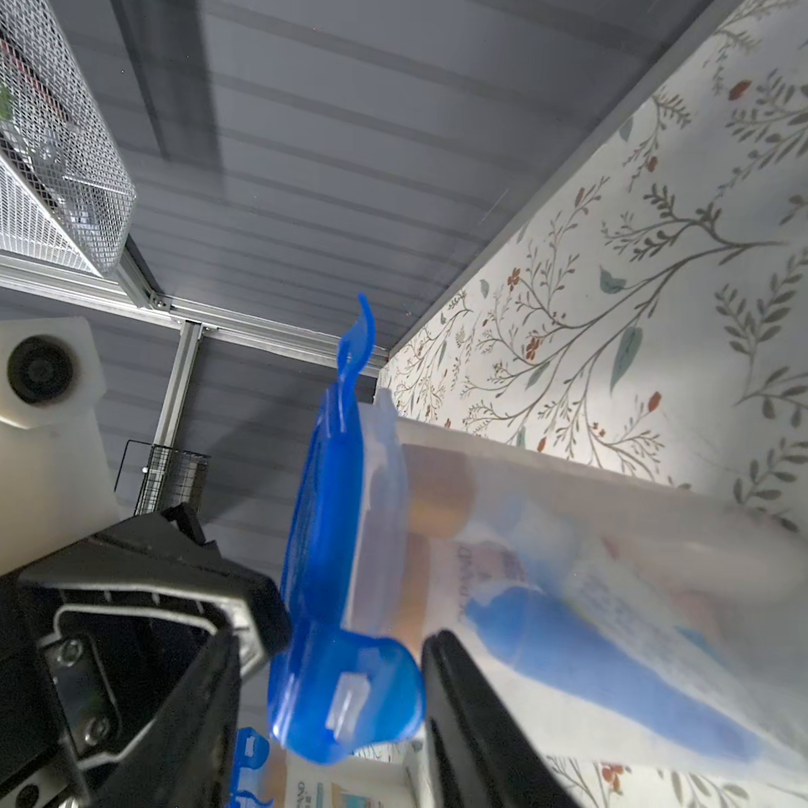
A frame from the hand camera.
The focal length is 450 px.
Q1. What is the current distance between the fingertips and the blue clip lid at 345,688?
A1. About 0.6cm

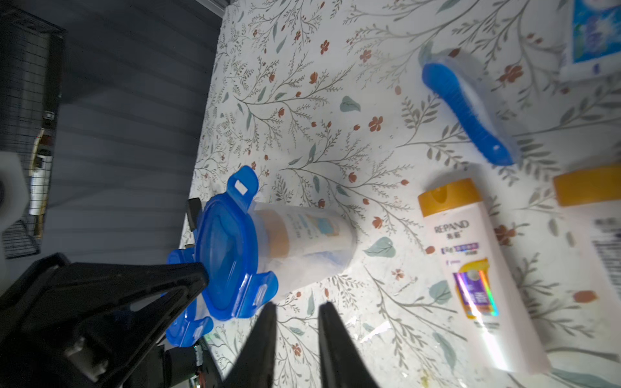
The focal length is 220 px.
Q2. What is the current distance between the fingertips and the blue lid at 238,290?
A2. About 6.4cm

